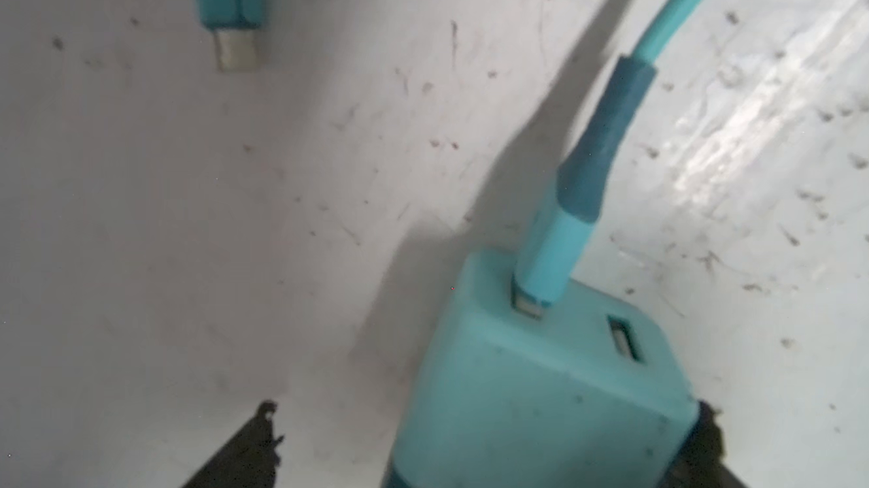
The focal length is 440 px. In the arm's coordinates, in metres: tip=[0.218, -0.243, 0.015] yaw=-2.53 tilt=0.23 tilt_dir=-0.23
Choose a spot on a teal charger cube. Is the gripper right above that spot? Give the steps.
Teal charger cube: at (539, 426)
Going straight down, the gripper lands at: (453, 439)
Error right in the picture ≈ 0.017 m
Error up in the picture ≈ 0.024 m
Picture right, in the arm's axes = (cos(yaw), sin(yaw)) = (cos(-2.53), sin(-2.53)) = (-0.819, -0.574)
Picture up, in the arm's axes = (-sin(yaw), cos(yaw)) = (0.574, -0.819)
Move = error right × picture right + error up × picture up = 0.017 × (-0.819, -0.574) + 0.024 × (0.574, -0.819) = (0.000, -0.029) m
Goal = tip + move = (0.218, -0.243) + (0.000, -0.029) = (0.218, -0.272) m
Distance to move = √(0.000² + (-0.029)²) = 0.029 m
Lined up (within 0.02 m)? 0.029 ≥ 0.02, so no
